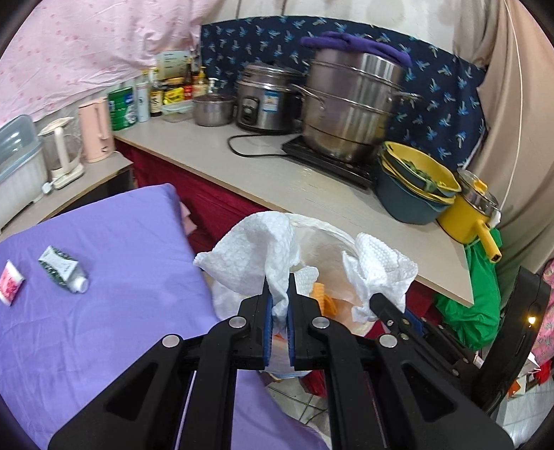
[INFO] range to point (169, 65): 815 millimetres
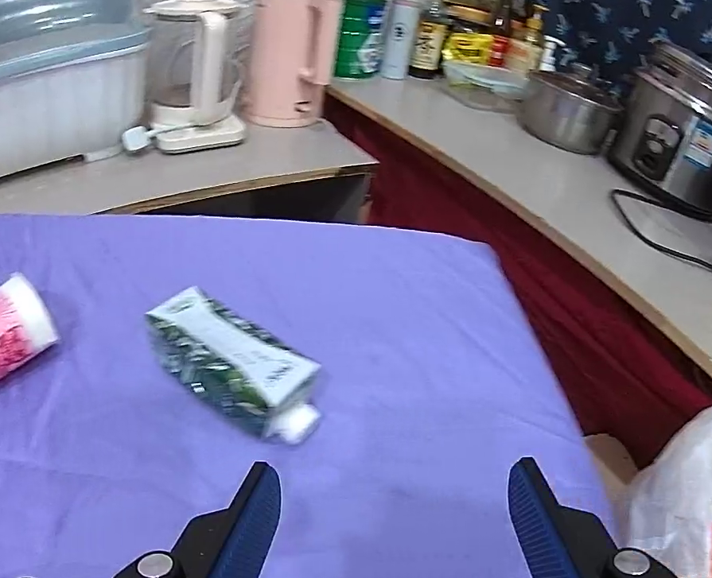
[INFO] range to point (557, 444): 340 millimetres
